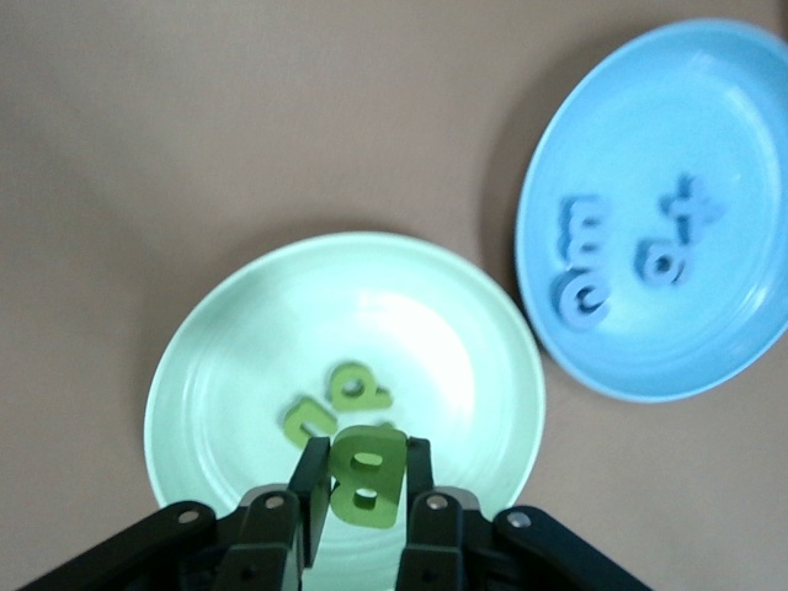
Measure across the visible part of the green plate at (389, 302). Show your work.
Actual span ≈ 18.5 cm
Edges: (155, 374), (542, 374)
Span in pixels = 542 - 155 = 387 px
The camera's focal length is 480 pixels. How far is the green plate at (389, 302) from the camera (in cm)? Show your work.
Depth = focal length · actual span / span in pixels = 480 · 18.5 / 387 = 22.9 cm
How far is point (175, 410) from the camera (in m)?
0.221
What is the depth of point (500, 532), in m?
0.107
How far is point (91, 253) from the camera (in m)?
0.216
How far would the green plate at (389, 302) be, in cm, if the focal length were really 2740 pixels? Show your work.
Depth = focal length · actual span / span in pixels = 2740 · 18.5 / 387 = 131.0 cm
